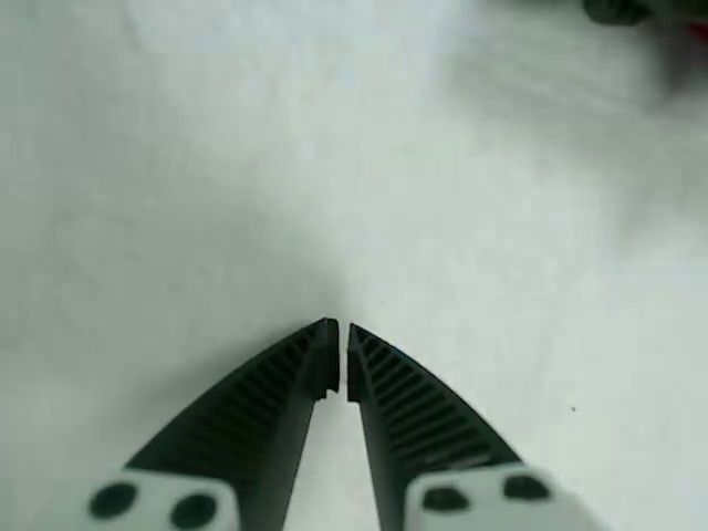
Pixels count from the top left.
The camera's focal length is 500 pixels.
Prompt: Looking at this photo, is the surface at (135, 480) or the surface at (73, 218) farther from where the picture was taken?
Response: surface at (73, 218)

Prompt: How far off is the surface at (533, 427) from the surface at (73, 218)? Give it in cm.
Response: 12.9

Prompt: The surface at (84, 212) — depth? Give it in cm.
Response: 11.8

